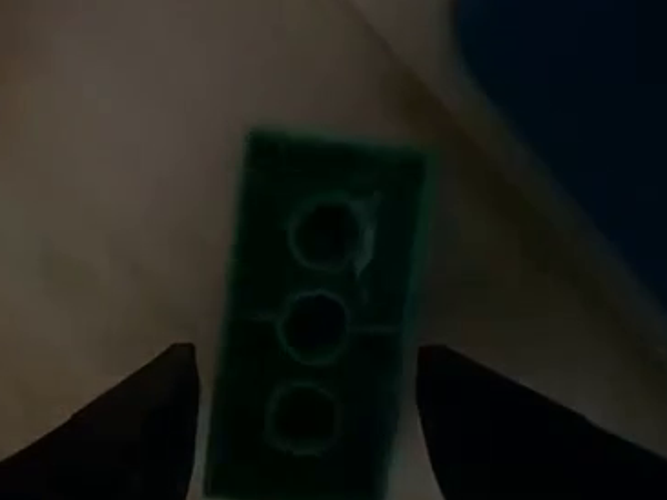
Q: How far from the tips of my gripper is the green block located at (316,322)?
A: 1 cm
